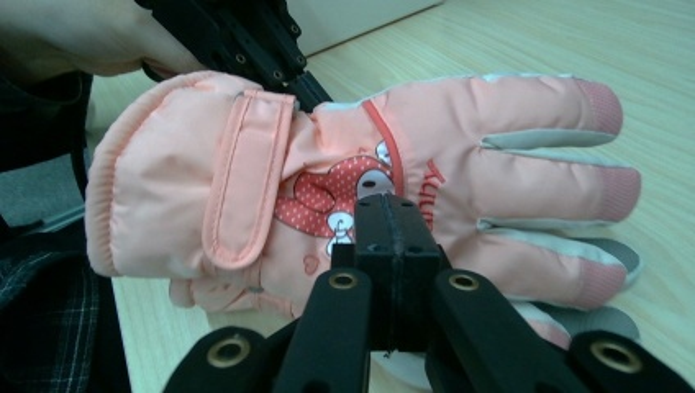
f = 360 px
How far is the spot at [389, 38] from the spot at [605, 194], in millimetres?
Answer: Just about 294 millimetres.
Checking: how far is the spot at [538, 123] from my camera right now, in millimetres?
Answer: Estimated at 122 millimetres.
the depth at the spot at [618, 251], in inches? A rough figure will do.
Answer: Roughly 7 inches from the viewpoint.
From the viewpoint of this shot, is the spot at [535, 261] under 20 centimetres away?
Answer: yes
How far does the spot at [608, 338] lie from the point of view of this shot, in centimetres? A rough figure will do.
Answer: 6 centimetres.
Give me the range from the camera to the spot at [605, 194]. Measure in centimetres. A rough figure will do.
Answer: It's about 11 centimetres away.
